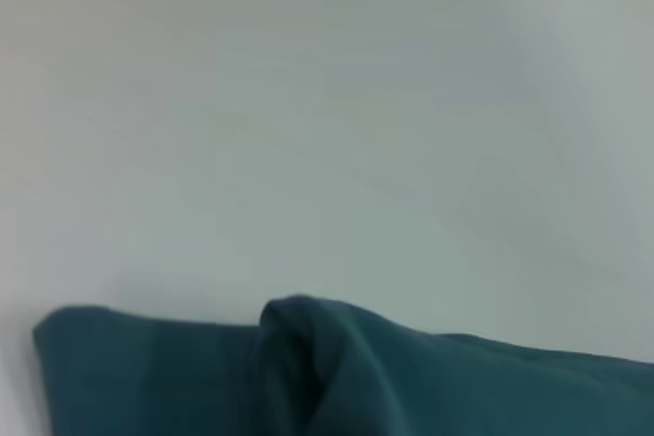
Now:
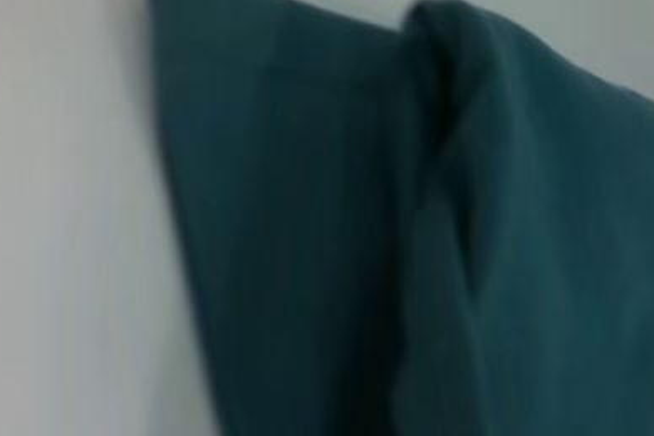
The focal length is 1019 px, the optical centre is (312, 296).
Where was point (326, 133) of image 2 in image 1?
[208, 427]
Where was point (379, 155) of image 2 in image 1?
out of view
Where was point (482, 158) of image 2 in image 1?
[344, 426]
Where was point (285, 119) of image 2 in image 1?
[170, 423]
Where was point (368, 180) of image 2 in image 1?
out of view
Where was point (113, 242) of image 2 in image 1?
out of view
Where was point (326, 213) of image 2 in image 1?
out of view
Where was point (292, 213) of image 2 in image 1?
out of view
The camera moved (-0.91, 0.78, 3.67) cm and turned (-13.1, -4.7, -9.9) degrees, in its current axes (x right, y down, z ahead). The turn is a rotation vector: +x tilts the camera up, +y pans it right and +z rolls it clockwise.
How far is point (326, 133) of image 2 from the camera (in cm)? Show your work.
In image 1: (208, 427)
Lens distortion: small
Without the rotation = (208, 427) rotated by (13.1, 4.7, 9.9) degrees = (291, 181)
Disparity in y = 181 - 133 = 48 px
Pixels from centre = 181 - 296 = -115 px
Depth = (focal length × move down - pixels from centre × move ahead) / disparity = (1019 × 0.78 - (-115) × 3.67) / 48 = (794.82 - (-422.05)) / 48 = 1216.87 / 48 = 25.4 cm
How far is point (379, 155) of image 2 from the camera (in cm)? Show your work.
In image 1: out of view, so can't triangulate
Depth ≈ 26.0 cm
